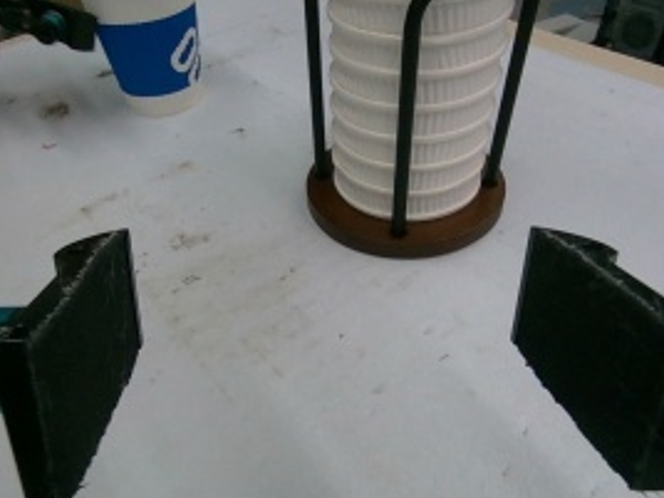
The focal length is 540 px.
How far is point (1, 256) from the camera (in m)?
0.299
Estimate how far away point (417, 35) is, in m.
0.195
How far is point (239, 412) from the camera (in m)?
0.216
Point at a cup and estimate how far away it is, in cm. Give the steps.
Pixel: (147, 23)
Edges: (108, 56), (199, 51)
Apparent size = √((199 − 108)² + (56 − 51)²) = 91 px
True size ≈ 6.3 cm
Depth = focal length × true size / apparent size = 540 × 6.3 / 91 = 37.4 cm
